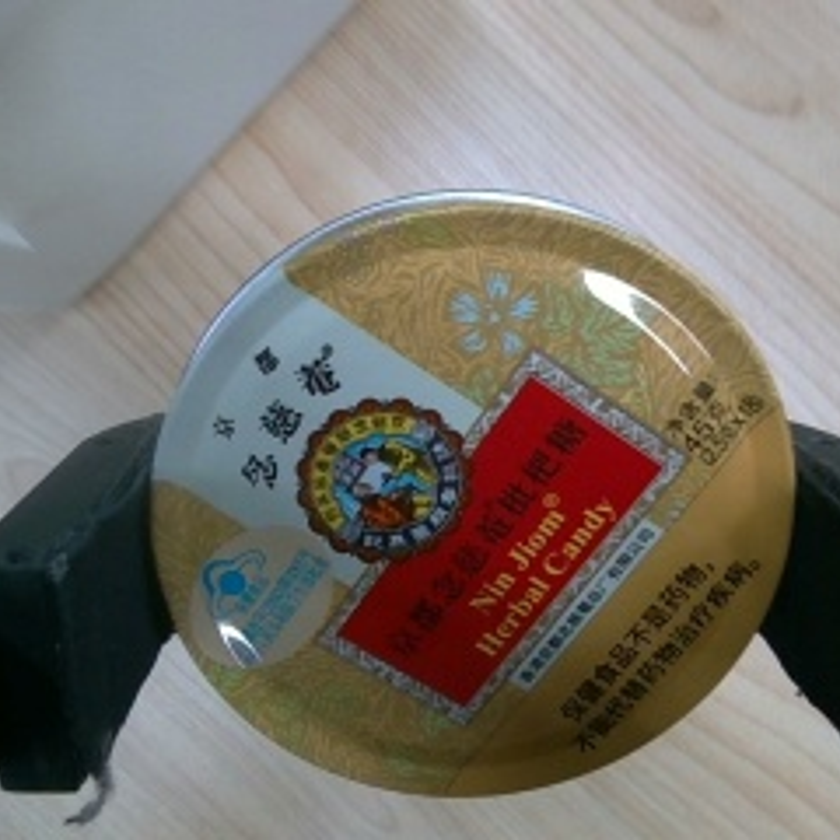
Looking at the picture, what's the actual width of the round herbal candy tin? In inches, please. Roughly 2.3 inches
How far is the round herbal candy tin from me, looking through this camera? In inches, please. Roughly 2.8 inches
